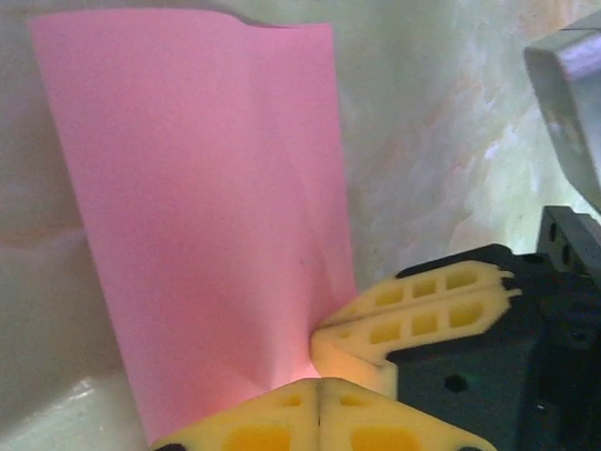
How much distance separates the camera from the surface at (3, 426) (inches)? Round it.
Looks like 3 in.
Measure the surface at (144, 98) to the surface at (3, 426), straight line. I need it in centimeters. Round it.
Approximately 7 cm.
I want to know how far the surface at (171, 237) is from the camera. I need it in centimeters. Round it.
Looks like 11 cm.
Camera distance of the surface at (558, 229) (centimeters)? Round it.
Maybe 14 cm.
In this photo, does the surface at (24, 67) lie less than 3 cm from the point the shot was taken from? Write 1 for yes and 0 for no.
0
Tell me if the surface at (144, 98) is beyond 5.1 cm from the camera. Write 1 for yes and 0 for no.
1
